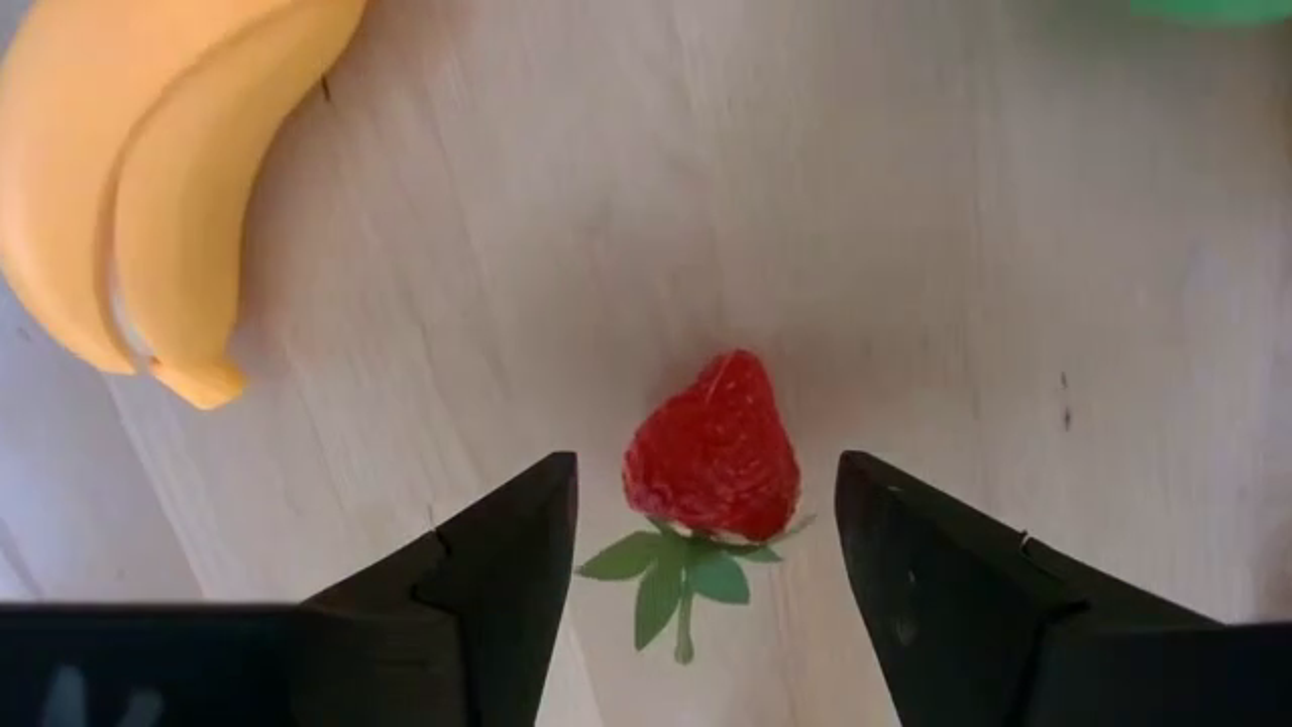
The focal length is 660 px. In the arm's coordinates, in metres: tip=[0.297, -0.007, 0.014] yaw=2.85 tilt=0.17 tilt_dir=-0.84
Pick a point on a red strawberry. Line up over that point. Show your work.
Red strawberry: at (711, 449)
Where the gripper would land: (712, 484)
Error right in the image ≈ 0.000 m
Error up in the image ≈ 0.008 m
Image right, in the arm's axes = (cos(yaw), sin(yaw)) = (cos(2.85), sin(2.85)) = (-0.958, 0.287)
Image up, in the arm's axes = (-sin(yaw), cos(yaw)) = (-0.287, -0.958)
Move = error right × image right + error up × image up = 0.000 × (-0.958, 0.287) + 0.008 × (-0.287, -0.958) = (-0.002, -0.008) m
New position = tip + move = (0.297, -0.007) + (-0.002, -0.008) = (0.295, -0.015) m
Distance to move = √((-0.002)² + (-0.008)²) = 0.008 m
Lined up before the move (within 0.02 m)? 0.008 < 0.02, so yes
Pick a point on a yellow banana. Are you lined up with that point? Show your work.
Yellow banana: at (142, 182)
Where the gripper would land: (712, 484)
Error right in the image ≈ -0.088 m
Error up in the image ≈ 0.049 m
Image right, in the arm's axes = (cos(yaw), sin(yaw)) = (cos(2.85), sin(2.85)) = (-0.958, 0.287)
Image up, in the arm's axes = (-sin(yaw), cos(yaw)) = (-0.287, -0.958)
Move = error right × image right + error up × image up = -0.088 × (-0.958, 0.287) + 0.049 × (-0.287, -0.958) = (0.070, -0.072) m
New position = tip + move = (0.297, -0.007) + (0.070, -0.072) = (0.367, -0.079) m
Distance to move = √(0.070² + (-0.072)²) = 0.100 m
Lined up (within 0.02 m)? 0.100 ≥ 0.02, so no
